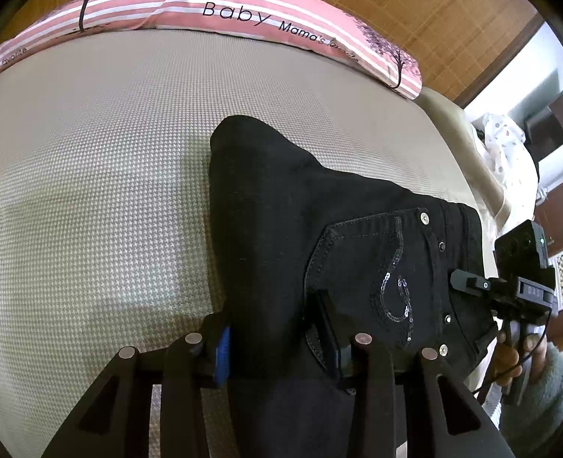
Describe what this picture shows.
A pair of black jeans lies on a beige woven surface, with dark gripper fingers reaching in from the bottom and a hand holding another black device at the right.
does point (299, 127) sit further than 4.1 in away from the lens
yes
What is the true 3D distance from point (440, 178) to the point seen at (380, 277)?
11.9 in
I'd like to know how much farther point (427, 205) is than the point seen at (380, 277) from where the camera is.
1.2 in
Tell me how far it is between the bunched black jeans seen at (313, 226) and the point seen at (102, 177).
5.5 in
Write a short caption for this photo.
Two grippers handling black jeans
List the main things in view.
black jeans, beige woven surface, pink striped fabric with lettering, black gripper fingers, a hand, black handheld device, white plastic bag
